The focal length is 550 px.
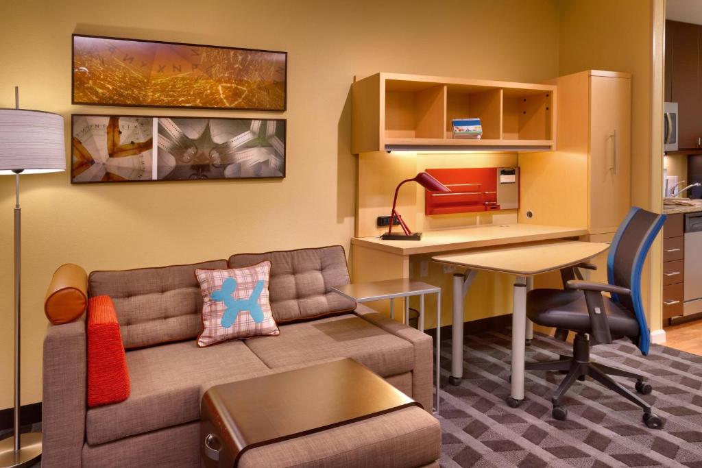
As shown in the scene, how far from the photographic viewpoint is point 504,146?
378 cm

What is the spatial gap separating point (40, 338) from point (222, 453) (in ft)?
5.33

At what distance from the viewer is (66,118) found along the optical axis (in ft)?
9.12

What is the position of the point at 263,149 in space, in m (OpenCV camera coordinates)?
(-0.53, -0.51, 3.29)

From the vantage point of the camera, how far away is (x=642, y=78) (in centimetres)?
389

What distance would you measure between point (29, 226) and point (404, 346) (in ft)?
6.45

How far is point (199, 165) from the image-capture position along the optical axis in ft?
10.2

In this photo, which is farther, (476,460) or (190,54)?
(190,54)

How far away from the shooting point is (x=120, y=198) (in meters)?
2.94

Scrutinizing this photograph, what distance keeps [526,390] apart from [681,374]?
1060mm

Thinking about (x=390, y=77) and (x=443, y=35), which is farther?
(x=443, y=35)

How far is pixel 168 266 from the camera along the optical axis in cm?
283

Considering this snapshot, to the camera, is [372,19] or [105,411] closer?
[105,411]

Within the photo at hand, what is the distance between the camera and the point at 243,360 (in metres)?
2.46

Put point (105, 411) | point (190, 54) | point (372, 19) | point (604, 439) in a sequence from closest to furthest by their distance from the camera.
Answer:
point (105, 411) → point (604, 439) → point (190, 54) → point (372, 19)

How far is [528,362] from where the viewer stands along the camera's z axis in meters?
3.39

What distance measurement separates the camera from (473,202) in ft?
13.6

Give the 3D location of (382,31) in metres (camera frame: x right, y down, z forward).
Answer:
(0.22, -1.37, 3.70)

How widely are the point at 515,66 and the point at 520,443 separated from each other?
9.65ft

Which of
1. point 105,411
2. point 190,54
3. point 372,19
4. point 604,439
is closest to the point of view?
point 105,411

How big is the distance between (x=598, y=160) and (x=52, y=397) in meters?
3.57

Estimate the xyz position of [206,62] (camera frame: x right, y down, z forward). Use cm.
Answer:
(-81, -97, 308)

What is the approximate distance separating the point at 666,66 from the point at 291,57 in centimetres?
362
